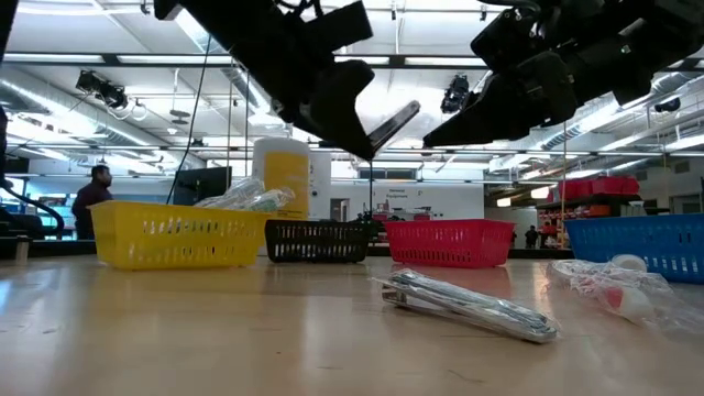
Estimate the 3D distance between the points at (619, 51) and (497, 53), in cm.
10.8
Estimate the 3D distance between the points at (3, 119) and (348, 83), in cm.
40.2
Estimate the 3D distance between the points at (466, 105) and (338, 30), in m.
0.163
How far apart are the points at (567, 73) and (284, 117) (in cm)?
26.2
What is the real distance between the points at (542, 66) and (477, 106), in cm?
6.9
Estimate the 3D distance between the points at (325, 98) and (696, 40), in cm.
36.6
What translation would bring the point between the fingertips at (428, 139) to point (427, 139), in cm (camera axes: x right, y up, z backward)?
0.2, 0.2, -1.4
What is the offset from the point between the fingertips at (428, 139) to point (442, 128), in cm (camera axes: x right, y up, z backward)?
0.9, 0.7, 2.1
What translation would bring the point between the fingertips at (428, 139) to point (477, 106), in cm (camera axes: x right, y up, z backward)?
3.9, 2.5, 3.3
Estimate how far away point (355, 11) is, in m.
0.301
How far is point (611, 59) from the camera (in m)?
0.334
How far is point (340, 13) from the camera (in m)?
0.297
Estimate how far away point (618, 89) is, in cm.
36.8
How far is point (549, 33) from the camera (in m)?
0.364
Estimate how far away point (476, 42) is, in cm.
36.8
